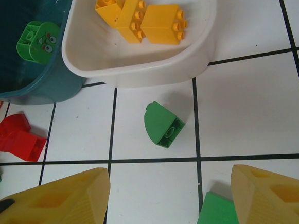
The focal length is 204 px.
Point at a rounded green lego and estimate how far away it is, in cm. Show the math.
Position in the image: (163, 123)
Opposite edges: (150, 138), (169, 110)
Size in pixels = sqrt((169 - 150)^2 + (138 - 110)^2) = 34 px
Actual size ≈ 3.0 cm
Distance from the camera = focal length * actual size / size in pixels = 204 * 3.0 / 34 = 18.0 cm
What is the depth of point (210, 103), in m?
0.21
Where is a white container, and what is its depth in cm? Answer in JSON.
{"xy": [144, 67], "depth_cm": 17.0}
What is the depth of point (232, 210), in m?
0.16
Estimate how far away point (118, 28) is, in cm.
24.2
